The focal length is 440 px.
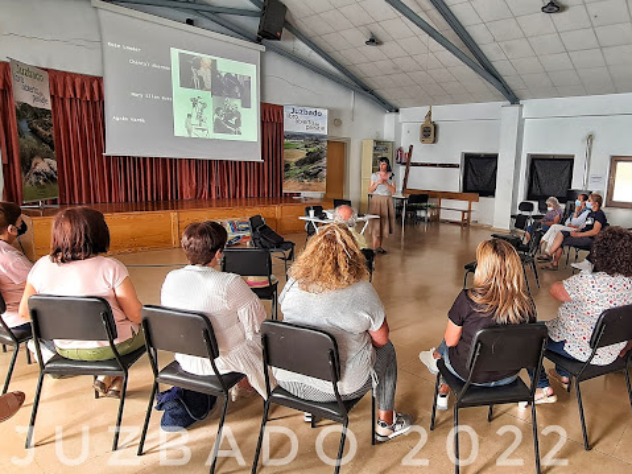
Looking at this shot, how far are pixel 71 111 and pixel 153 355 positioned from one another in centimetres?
598

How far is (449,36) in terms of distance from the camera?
284 inches

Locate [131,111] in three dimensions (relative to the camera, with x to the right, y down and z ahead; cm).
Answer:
(-284, -193, 680)

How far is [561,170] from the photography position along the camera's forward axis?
8779 millimetres

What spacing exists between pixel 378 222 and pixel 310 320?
196 inches

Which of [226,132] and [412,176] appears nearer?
[226,132]

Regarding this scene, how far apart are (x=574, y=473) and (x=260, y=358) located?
1541 mm

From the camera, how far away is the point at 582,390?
8.87 feet

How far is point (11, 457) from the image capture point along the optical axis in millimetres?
2032

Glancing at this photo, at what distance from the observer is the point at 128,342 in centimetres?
223

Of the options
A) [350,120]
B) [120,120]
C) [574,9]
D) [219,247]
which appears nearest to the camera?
[219,247]

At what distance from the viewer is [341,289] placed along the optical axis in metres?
1.82

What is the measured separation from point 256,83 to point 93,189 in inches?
136

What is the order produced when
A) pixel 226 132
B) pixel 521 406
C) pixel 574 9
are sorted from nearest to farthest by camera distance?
1. pixel 521 406
2. pixel 574 9
3. pixel 226 132

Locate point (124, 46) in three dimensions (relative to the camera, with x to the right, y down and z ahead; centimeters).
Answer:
(-287, -285, 664)

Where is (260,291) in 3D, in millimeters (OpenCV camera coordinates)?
(-422, 414, 3354)

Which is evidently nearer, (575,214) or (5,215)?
(5,215)

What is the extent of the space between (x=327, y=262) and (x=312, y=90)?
8528 millimetres

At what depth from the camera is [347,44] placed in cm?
837

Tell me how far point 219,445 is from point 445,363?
3.85ft

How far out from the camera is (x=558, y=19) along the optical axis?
5.97 metres

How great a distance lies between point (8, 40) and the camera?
5.99m

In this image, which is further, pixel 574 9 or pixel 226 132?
pixel 226 132
